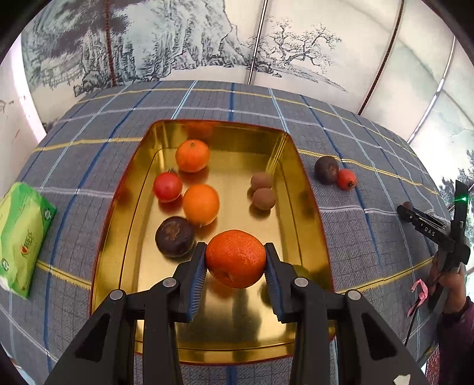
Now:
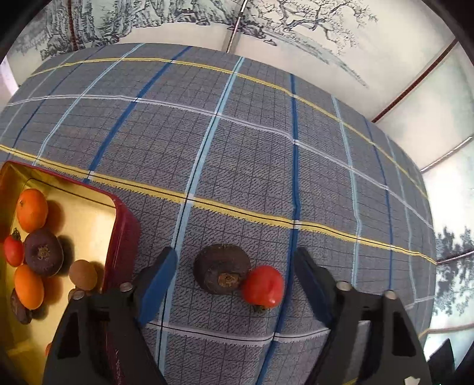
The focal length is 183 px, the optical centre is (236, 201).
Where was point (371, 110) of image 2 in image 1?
[355, 106]
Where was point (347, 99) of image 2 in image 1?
[336, 104]
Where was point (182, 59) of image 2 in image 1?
[237, 90]
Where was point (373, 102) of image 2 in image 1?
[354, 101]
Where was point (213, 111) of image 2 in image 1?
[278, 116]
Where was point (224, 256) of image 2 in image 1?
[328, 158]
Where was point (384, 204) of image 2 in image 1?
[382, 156]
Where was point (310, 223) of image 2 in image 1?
[348, 159]
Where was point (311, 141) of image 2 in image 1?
[330, 127]
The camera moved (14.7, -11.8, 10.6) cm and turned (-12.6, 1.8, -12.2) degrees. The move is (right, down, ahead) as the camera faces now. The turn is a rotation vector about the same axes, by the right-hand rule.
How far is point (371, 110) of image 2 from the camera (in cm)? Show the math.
In image 1: (355, 106)
Lens distortion: too large to triangulate
Depth: about 39.3 cm
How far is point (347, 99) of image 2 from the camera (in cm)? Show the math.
In image 1: (336, 104)
Lens distortion: too large to triangulate
Depth: about 39.5 cm
